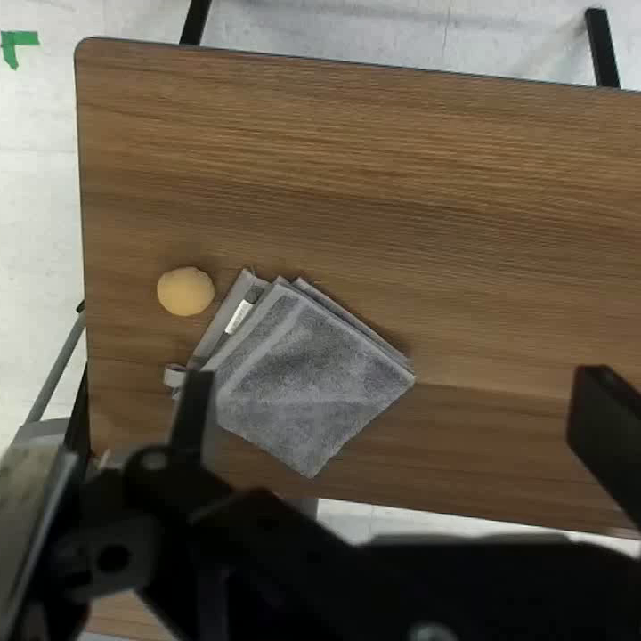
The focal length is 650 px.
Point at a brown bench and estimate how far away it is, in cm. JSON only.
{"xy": [472, 205], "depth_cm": 55.8}
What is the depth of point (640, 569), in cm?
8.0
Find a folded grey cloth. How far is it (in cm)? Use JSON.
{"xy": [307, 374], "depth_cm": 64.7}
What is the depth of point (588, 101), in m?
0.510
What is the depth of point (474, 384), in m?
0.637
